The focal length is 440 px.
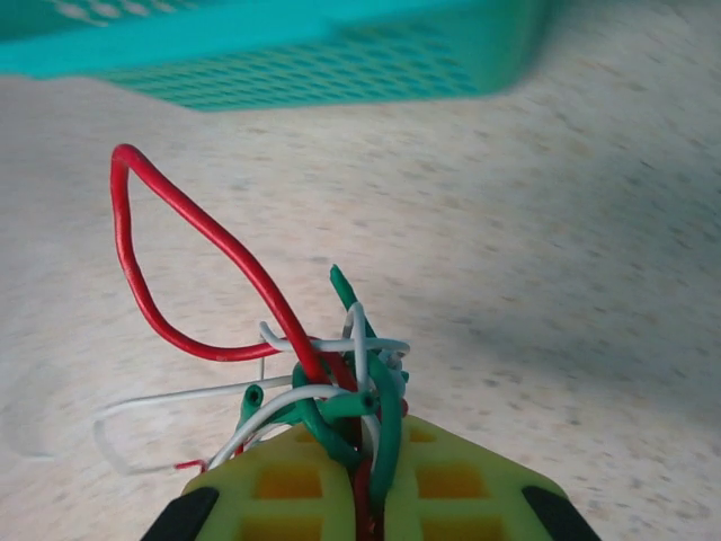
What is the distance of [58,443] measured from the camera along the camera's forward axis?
0.274 m

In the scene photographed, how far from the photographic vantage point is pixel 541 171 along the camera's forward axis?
0.181 meters

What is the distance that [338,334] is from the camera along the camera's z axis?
0.674 feet

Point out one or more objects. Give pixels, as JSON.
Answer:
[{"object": "thin white strand", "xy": [169, 396]}, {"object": "knot", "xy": [358, 389]}]

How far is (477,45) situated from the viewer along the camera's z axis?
14.1 cm

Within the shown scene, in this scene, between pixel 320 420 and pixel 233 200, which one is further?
pixel 233 200

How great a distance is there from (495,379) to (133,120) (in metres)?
0.287

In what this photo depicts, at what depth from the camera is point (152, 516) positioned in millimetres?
233

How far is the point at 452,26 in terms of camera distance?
12.7cm

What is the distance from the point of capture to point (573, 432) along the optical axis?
15.9cm

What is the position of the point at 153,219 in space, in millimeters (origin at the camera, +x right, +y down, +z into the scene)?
(-130, -35, 275)

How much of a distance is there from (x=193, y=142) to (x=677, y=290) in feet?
0.856

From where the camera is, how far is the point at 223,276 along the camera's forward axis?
242 mm

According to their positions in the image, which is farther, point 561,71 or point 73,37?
point 561,71

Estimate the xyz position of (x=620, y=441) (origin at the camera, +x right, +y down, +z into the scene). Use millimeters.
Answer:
(90, 58, 153)

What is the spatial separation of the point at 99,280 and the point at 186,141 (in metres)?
0.107

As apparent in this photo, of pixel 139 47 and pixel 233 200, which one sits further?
pixel 233 200

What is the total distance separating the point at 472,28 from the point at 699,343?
0.419ft
